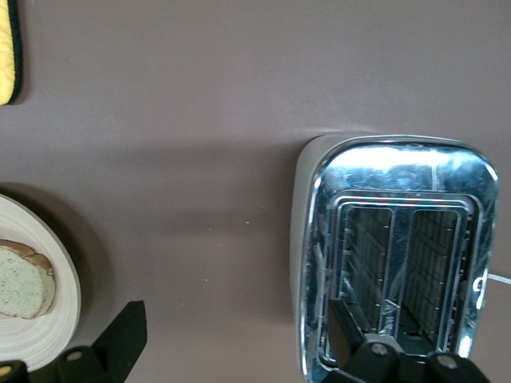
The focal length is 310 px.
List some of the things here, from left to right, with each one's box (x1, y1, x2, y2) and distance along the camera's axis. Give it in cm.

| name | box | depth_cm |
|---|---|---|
| bread slice | [0, 240, 56, 319] | 43.6 |
| white plate | [0, 195, 81, 371] | 46.5 |
| silver toaster | [290, 135, 497, 383] | 24.6 |

